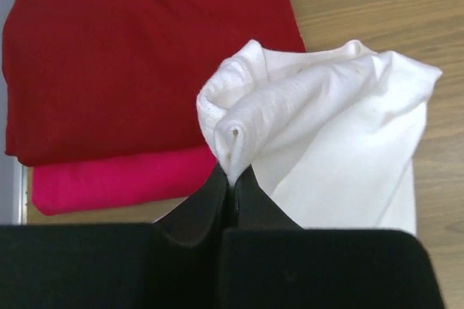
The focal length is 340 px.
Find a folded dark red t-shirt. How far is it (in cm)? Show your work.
Location: (135, 59)
Opposite edges: (7, 89), (297, 27)
Apparent size = sqrt((297 - 7)^2 + (89 - 27)^2) = 297 px
Actual size ≈ 26.7 cm
Depth = focal length * actual size / apparent size = 340 * 26.7 / 297 = 30.6 cm
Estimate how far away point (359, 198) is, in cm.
22.0
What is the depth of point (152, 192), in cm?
31.2
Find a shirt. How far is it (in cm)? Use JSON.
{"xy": [333, 137], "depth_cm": 19.4}
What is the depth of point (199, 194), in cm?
10.2
